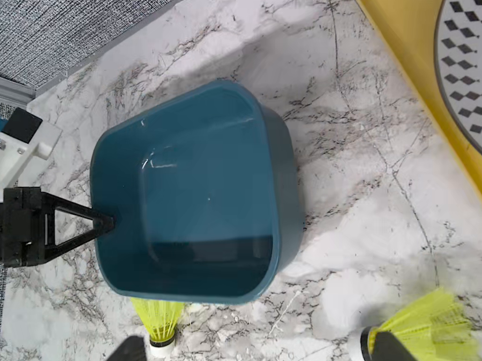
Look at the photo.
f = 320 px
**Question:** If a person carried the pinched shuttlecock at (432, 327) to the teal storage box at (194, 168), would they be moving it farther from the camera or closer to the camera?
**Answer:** farther

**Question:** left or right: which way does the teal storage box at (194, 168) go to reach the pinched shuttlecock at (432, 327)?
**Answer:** right

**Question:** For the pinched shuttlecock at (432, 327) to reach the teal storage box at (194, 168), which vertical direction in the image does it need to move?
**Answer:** up

